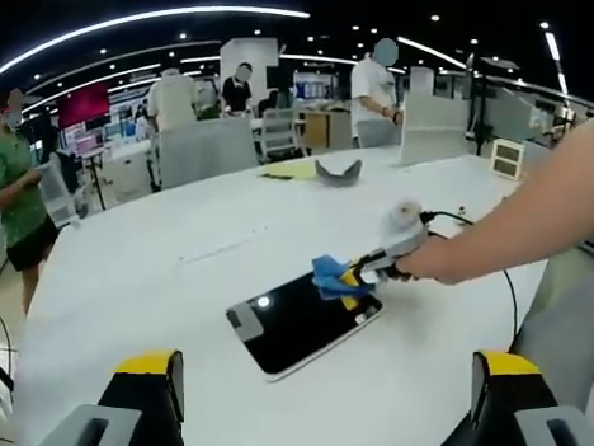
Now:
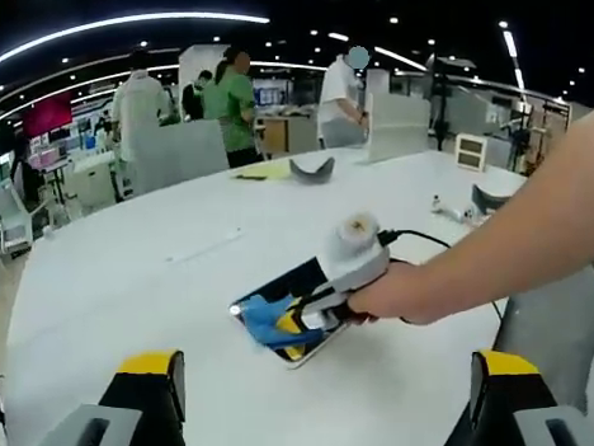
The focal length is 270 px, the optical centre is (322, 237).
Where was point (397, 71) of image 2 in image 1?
[442, 70]
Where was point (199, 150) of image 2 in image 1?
[227, 147]
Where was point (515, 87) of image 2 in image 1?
[559, 91]
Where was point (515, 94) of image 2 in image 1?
[559, 99]
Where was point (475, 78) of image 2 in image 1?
[519, 80]
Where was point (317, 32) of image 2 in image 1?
[359, 28]
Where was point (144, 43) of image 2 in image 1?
[183, 36]
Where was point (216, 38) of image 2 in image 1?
[257, 32]
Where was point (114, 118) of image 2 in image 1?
[151, 109]
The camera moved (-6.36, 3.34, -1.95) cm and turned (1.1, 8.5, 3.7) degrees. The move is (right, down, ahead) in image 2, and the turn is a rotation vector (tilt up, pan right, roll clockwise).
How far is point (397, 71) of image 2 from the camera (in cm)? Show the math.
Same point in image 1: (442, 70)
Lens distortion: too large to triangulate
Depth by eye ≈ 529.0 cm
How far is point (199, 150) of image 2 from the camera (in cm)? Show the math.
Same point in image 1: (227, 147)
Lens distortion: too large to triangulate
Depth by eye ≈ 113.1 cm
